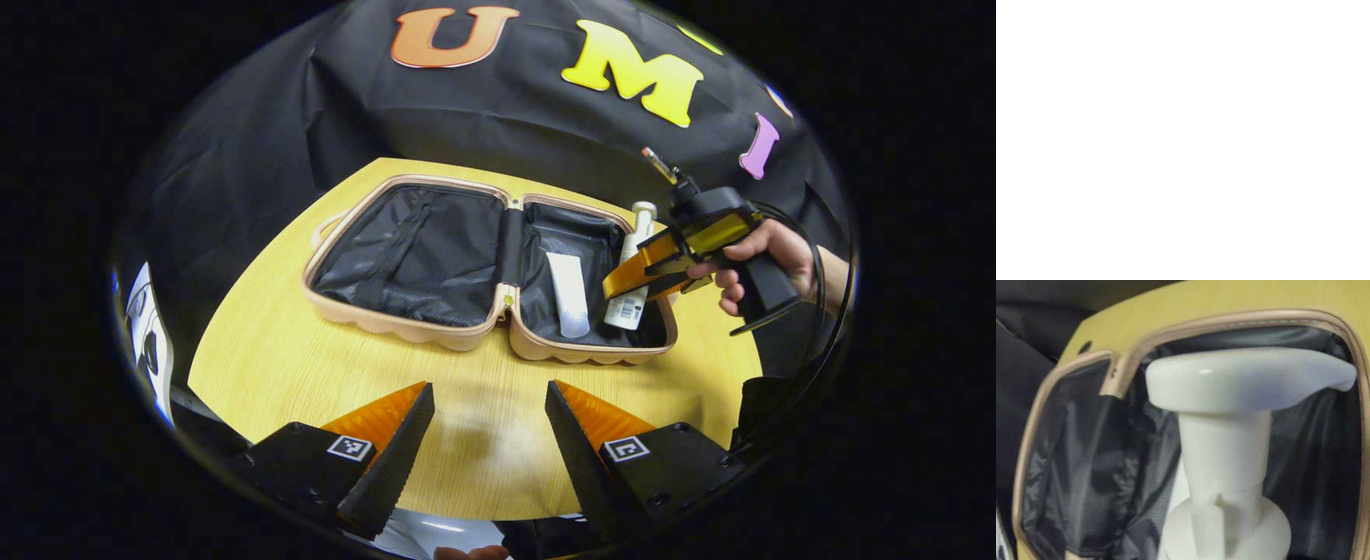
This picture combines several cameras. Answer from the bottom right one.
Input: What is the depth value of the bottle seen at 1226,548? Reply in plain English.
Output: The camera is separated from the bottle seen at 1226,548 by 69 mm.
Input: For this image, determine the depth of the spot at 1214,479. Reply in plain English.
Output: In this image, the depth of the spot at 1214,479 is roughly 65 mm.
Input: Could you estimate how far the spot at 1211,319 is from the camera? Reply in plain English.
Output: The range from the camera to the spot at 1211,319 is 263 mm.
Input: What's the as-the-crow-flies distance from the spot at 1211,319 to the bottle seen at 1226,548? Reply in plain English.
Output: The estimated distance from the bottle seen at 1226,548 to the spot at 1211,319 is 257 mm.
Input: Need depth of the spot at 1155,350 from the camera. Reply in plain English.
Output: The spot at 1155,350 is at a depth of 304 mm.
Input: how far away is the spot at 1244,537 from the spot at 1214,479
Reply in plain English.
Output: Going straight from the spot at 1214,479 to the spot at 1244,537 covers 25 mm.
